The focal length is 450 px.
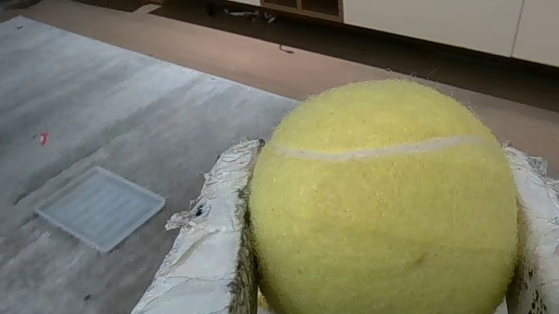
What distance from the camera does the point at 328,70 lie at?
5.131 feet

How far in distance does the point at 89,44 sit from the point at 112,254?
3.972ft

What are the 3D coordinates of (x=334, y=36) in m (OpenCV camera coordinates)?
(0.216, -0.470, 1.761)

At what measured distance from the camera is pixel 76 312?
0.890 metres

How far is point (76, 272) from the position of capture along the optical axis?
973 mm

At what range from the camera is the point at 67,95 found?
161.1 cm

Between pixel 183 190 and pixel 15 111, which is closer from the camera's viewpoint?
pixel 183 190

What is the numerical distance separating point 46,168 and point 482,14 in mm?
1295

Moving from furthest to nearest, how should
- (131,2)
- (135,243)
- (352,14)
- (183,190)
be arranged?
(131,2)
(352,14)
(183,190)
(135,243)

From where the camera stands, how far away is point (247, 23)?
1946 mm

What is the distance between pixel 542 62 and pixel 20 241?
143.2cm

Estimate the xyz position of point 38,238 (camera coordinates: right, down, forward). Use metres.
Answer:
(-0.539, 0.188, 1.069)

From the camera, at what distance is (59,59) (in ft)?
6.054

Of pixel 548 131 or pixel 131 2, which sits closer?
pixel 548 131

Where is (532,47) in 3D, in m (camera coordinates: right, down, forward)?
(0.732, -0.320, 1.224)

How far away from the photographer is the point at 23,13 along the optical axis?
2305mm

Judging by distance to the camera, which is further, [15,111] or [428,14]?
[15,111]

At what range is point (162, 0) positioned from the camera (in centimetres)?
221.9

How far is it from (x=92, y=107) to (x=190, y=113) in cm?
34.0

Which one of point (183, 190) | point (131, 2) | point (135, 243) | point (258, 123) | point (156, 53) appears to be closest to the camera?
point (135, 243)

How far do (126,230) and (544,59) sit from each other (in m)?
1.211

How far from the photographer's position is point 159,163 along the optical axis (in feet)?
4.065

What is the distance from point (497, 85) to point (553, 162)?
1.306 feet
